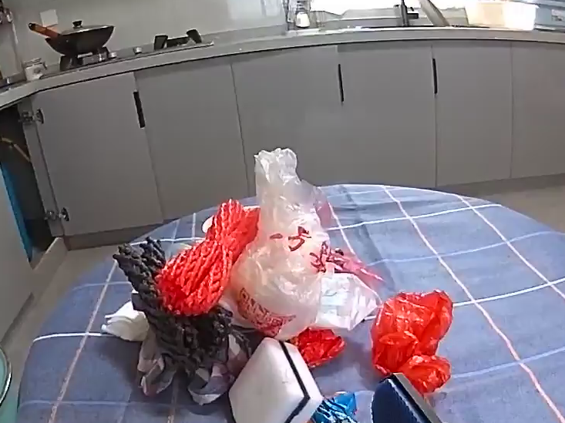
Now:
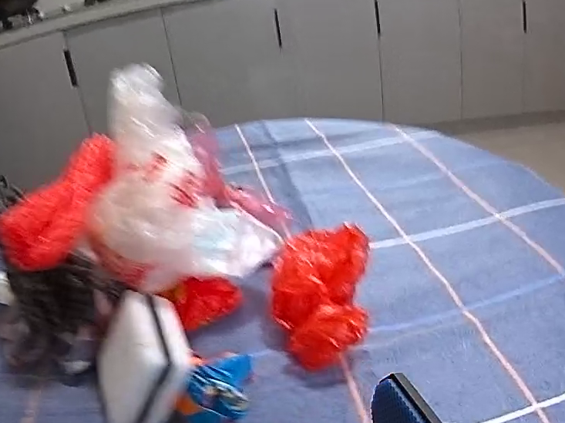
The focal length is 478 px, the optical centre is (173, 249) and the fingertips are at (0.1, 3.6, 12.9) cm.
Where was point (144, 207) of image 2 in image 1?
[288, 270]
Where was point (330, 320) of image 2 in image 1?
[421, 367]
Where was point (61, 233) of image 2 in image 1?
[211, 286]
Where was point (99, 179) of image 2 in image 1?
[242, 242]
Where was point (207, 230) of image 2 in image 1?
[329, 290]
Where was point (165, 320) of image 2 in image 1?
[297, 363]
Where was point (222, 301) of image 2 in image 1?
[327, 348]
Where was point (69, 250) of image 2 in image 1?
[217, 300]
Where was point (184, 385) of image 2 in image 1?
[312, 416]
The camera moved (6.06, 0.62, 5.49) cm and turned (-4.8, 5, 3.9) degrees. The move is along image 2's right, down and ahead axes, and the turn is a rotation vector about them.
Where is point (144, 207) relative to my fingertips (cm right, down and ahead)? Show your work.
Match in image 1: (288, 270)
Lens distortion: small
With the camera's turn undone = (288, 270) rotated by (4.8, -5, -3.9) degrees = (245, 224)
Parallax in x = 245 - 144 = 101 px
Pixels from centre = 245 - 173 = 72 px
Depth = (focal length * move right - pixels from centre * move ahead) / parallax = (478 * 6.06 - 72 * 5.49) / 101 = (2896.68 - 395.28) / 101 = 2501.4 / 101 = 24.8 cm
Right of the camera = (x - centre x) * depth / focal length = (144 - 173) * 24.8 / 478 = -1.5 cm
Down from the camera = (y - centre y) * depth / focal length = (207 - 249) * 24.8 / 478 = -2.2 cm
Offset = (right, down, depth) - fingertips = (-1.5, -2.2, 24.8) - (0.1, 3.6, 12.9) = (-1.6, -5.8, 11.9) cm
Between the fingers? no
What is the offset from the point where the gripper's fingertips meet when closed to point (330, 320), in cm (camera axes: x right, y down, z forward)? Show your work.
Match in image 1: (421, 367)
Lens distortion: too large to triangulate
Depth ~ 24.4 cm
Right of the camera ~ 8.4 cm
Down from the camera ~ 3.8 cm
Offset = (right, down, depth) - fingertips = (8.4, 3.8, 24.4) - (0.1, 3.6, 12.9) = (8.3, 0.2, 11.5) cm
Between the fingers? no
